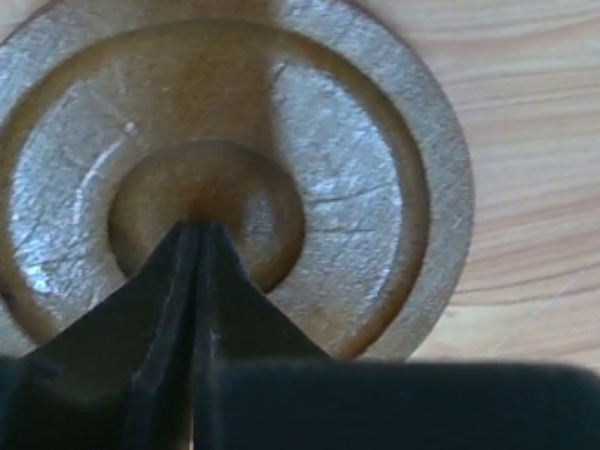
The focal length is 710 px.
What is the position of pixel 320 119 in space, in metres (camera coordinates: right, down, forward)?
(0.004, -0.021, 0.140)

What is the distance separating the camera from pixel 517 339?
182mm

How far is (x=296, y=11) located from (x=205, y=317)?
0.064m

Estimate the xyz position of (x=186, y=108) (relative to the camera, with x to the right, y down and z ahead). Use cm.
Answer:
(-2.2, -2.3, 13.6)

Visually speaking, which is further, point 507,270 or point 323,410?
point 507,270

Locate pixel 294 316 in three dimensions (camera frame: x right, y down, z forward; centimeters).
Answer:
(-0.2, 2.0, 15.9)

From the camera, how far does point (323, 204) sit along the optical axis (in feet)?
0.487

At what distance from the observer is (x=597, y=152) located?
0.158 meters

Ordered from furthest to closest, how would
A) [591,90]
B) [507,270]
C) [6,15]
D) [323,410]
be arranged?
[507,270], [591,90], [6,15], [323,410]

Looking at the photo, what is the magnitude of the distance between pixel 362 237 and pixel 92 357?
8.3 cm

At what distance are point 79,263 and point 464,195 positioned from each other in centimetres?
8.2

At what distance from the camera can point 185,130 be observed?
137 millimetres

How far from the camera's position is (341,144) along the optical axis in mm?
143

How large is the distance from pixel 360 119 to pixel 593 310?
8.1 centimetres

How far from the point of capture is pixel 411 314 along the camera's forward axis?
0.163 meters

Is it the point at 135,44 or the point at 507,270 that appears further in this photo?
the point at 507,270

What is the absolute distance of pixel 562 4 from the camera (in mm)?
141

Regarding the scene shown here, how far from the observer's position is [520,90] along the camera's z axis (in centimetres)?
14.9

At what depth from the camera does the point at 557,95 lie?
5.92 inches

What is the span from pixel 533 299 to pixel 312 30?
87 millimetres

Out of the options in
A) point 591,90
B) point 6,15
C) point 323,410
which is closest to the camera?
point 323,410

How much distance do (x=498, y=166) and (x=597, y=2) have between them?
38mm
